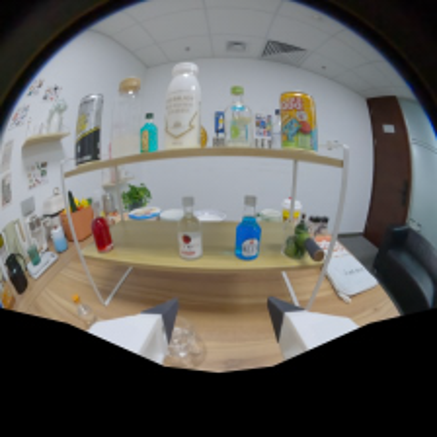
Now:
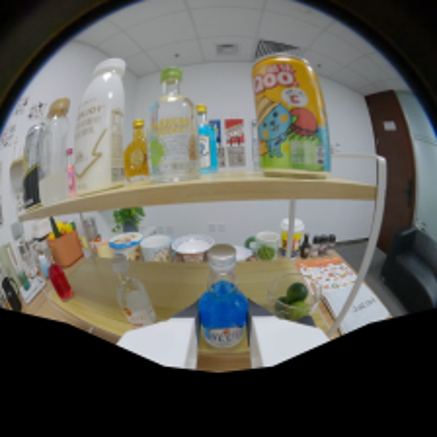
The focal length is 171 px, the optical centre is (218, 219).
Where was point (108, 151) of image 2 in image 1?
[197, 125]
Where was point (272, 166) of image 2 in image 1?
[287, 145]
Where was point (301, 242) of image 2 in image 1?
[299, 220]
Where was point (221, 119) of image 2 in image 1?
hidden
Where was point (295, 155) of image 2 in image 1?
[300, 142]
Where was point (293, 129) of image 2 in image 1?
[299, 130]
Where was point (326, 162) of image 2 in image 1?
[315, 147]
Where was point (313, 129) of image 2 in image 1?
[308, 131]
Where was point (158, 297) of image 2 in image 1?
hidden
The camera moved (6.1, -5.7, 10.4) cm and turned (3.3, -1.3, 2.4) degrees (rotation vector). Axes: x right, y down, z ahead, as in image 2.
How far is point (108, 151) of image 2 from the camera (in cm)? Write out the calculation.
Same point in image 1: (197, 125)
Lens distortion: too large to triangulate
Estimated depth ~ 11.1 cm
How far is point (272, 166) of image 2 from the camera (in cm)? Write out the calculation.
Same point in image 1: (287, 145)
Lens distortion: too large to triangulate
Estimated depth ~ 10.3 cm
